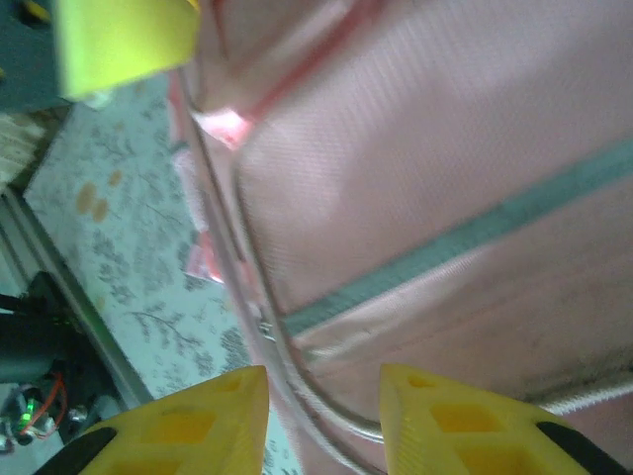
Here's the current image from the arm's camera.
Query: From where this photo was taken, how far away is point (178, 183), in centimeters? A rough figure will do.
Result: Roughly 36 cm from the viewpoint.
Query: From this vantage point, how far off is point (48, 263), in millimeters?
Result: 446 mm or so.
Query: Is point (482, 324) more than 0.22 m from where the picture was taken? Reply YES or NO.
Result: NO
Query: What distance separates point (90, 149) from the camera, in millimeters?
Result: Maybe 462 mm.
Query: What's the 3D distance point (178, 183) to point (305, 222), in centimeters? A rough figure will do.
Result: 24 cm or so.
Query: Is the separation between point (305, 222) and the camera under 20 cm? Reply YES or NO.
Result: YES
